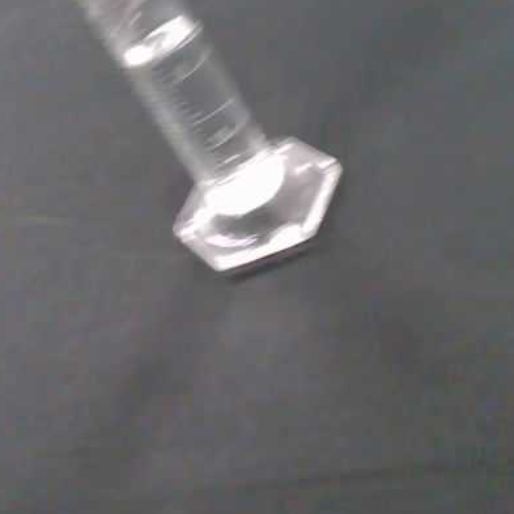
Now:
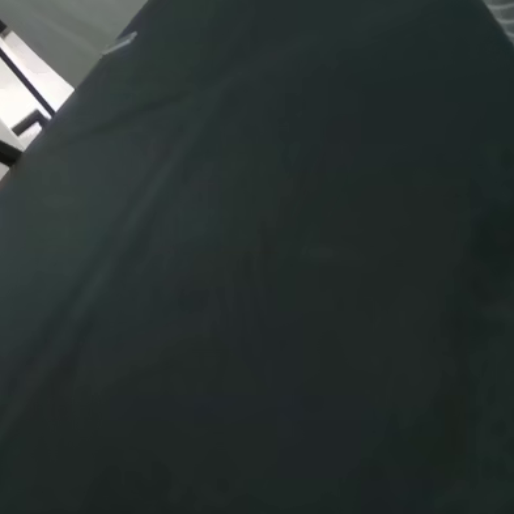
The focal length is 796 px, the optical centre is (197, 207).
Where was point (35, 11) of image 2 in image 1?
out of view
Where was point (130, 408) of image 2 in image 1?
out of view
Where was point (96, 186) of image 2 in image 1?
out of view
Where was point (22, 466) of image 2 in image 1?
out of view
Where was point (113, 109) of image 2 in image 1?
out of view
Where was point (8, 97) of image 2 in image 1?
out of view
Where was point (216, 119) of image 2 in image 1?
out of view
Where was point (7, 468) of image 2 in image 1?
out of view
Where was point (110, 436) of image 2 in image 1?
out of view
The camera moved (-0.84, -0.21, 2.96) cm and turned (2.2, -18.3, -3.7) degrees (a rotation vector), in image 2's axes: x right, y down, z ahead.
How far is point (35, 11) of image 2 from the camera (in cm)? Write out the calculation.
Match in image 1: out of view, so can't triangulate
Estimated depth ≈ 221.9 cm
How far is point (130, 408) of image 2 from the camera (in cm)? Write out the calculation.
Match in image 1: out of view, so can't triangulate
Estimated depth ≈ 33.1 cm
